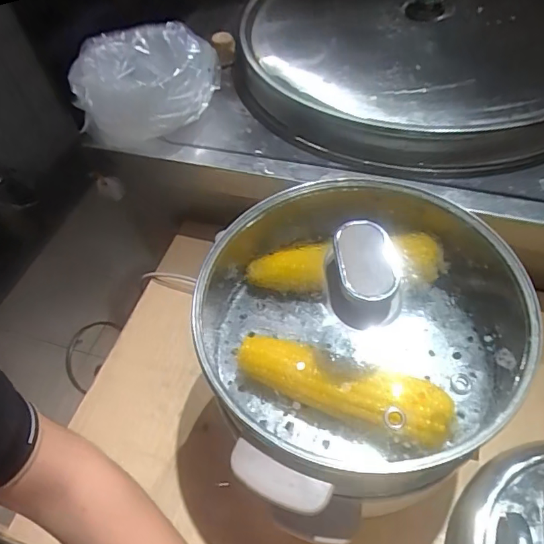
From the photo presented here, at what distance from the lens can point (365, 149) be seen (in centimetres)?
62.7

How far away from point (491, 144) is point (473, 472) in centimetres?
39.4

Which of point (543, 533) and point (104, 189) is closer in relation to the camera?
point (543, 533)

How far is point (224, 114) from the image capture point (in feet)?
2.372

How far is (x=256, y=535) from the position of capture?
49.9 centimetres

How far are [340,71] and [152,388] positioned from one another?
51.8cm

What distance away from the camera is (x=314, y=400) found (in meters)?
0.416

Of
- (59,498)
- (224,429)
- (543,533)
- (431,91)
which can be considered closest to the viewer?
(59,498)

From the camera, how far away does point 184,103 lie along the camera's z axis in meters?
0.637

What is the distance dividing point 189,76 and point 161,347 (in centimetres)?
37.2

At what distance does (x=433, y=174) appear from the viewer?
2.002 feet

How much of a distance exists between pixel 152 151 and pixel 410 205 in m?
0.373

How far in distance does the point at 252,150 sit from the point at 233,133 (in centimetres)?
5.4

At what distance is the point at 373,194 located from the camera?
1.629 feet

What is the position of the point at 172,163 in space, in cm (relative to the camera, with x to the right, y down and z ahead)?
(-13.9, -15.2, 65.7)

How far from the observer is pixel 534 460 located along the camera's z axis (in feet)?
1.609

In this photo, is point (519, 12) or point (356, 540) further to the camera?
point (519, 12)

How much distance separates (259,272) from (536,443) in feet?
1.170

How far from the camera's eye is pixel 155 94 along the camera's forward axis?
62.5cm

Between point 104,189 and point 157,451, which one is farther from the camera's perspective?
point 104,189

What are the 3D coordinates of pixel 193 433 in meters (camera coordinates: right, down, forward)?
(-0.096, 0.196, 0.574)

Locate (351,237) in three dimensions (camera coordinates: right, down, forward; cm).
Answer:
(6.2, -2.7, 37.0)

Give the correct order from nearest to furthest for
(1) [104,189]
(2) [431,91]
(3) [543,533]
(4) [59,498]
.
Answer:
(4) [59,498] → (3) [543,533] → (2) [431,91] → (1) [104,189]
